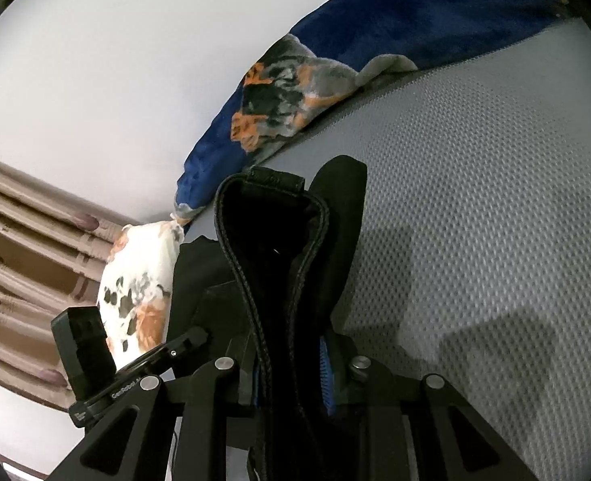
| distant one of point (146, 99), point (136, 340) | Point (136, 340). |
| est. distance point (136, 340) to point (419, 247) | 27.6 inches. |
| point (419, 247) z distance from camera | 6.4 inches. |
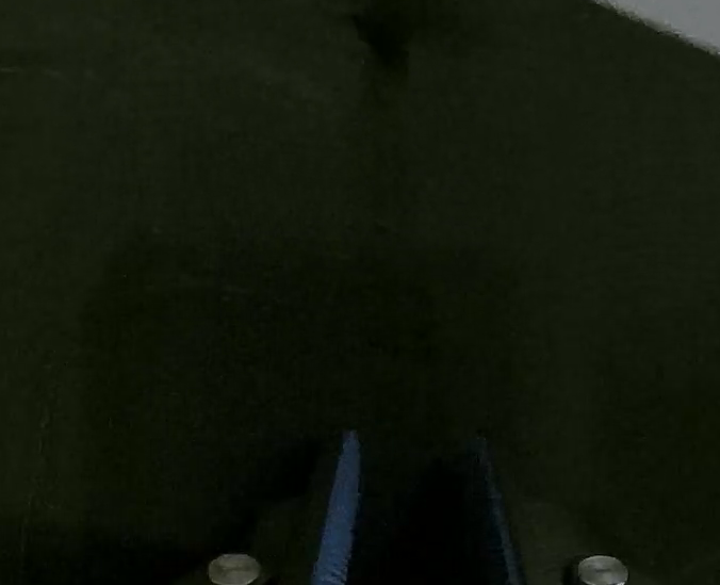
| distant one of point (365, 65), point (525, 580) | Point (365, 65). |
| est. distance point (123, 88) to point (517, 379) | 5.2 inches. |
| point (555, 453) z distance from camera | 6.7 inches. |
